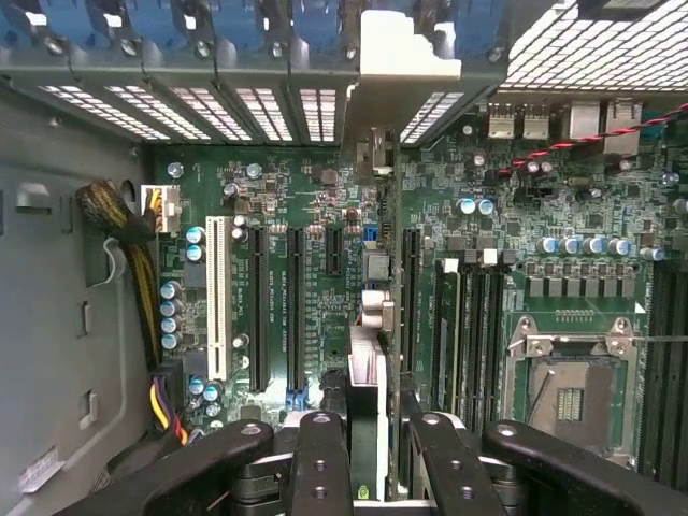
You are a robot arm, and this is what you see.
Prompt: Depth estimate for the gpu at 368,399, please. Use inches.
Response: Approx. 4.8 in.

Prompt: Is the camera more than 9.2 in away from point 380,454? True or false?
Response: False.

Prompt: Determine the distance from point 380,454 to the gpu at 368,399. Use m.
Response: Approx. 0.016 m.

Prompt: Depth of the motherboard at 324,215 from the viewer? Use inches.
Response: Approx. 9.0 in.

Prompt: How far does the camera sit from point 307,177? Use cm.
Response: Approx. 22.7 cm.

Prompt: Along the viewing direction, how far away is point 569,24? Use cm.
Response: Approx. 12.9 cm.

